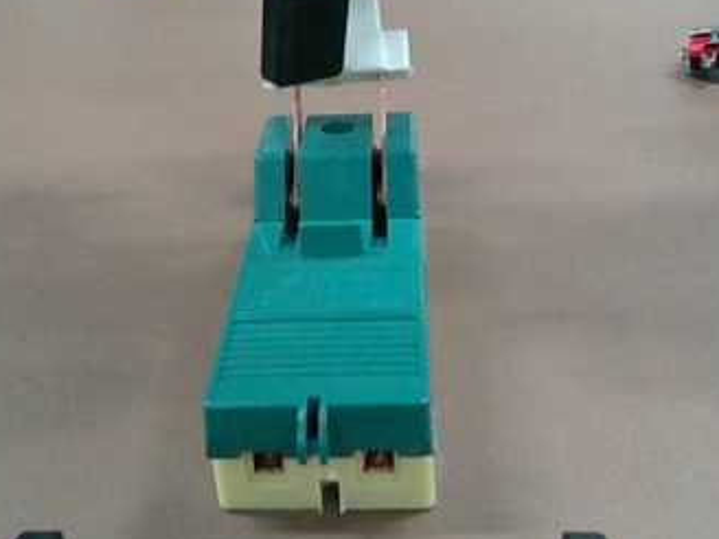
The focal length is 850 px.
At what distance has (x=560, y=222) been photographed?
10.85 inches

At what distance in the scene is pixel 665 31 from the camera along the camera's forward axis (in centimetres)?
44.7

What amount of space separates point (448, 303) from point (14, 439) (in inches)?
4.59

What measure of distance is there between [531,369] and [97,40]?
35.9cm

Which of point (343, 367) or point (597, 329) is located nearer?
point (343, 367)

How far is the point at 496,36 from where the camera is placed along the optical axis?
1.484ft

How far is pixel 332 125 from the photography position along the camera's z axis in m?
0.227

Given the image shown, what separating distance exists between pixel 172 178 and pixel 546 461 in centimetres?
18.8

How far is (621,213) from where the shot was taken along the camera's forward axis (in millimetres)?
278

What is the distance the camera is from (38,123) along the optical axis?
1.221 feet

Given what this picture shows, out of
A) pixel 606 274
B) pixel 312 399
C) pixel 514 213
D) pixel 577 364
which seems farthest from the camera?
pixel 514 213

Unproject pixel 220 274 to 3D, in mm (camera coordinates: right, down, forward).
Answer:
(-42, 2, 257)

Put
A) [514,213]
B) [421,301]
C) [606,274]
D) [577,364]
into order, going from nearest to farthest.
[421,301] < [577,364] < [606,274] < [514,213]

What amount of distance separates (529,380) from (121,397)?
100 mm

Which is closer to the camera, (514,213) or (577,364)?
(577,364)

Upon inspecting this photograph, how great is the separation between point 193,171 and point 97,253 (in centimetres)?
6.1

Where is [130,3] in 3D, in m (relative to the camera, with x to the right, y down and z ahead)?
(-0.147, -0.171, 0.545)

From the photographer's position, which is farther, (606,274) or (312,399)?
(606,274)

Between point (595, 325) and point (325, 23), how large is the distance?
105 millimetres

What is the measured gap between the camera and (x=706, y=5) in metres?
0.484

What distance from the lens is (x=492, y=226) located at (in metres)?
0.275

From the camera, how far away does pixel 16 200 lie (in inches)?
12.05

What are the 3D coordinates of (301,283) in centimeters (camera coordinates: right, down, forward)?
(-1.3, 0.3, 19.2)
